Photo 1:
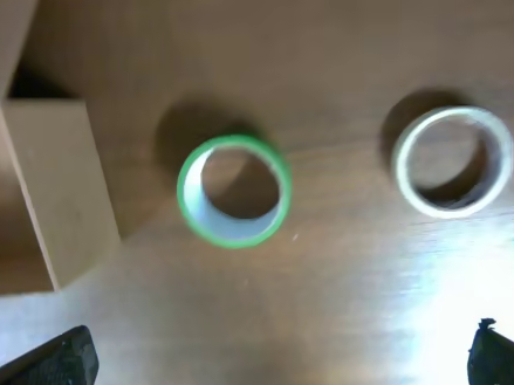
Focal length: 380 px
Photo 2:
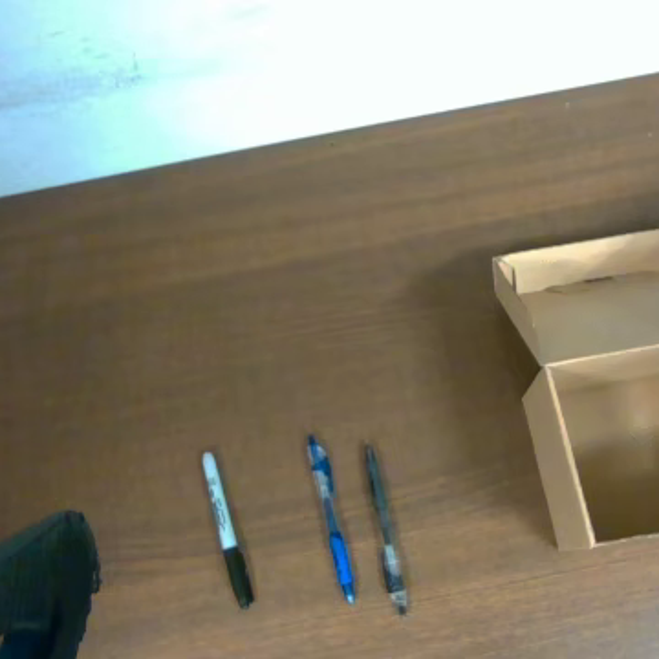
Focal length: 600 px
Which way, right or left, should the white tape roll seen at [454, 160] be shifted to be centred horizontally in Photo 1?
Left

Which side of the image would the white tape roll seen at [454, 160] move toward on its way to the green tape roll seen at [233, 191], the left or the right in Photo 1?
Left

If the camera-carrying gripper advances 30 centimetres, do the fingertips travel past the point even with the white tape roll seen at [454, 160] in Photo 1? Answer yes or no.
Yes

